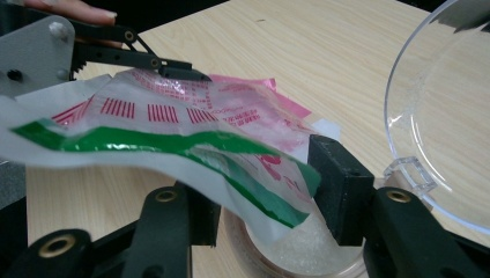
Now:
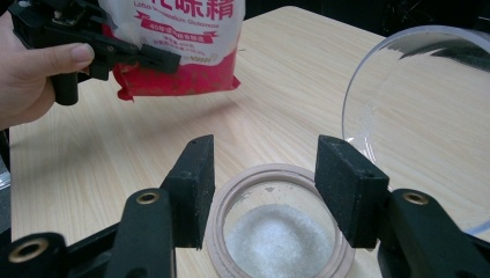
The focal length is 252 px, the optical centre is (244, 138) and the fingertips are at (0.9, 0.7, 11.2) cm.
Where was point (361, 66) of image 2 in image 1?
[412, 38]
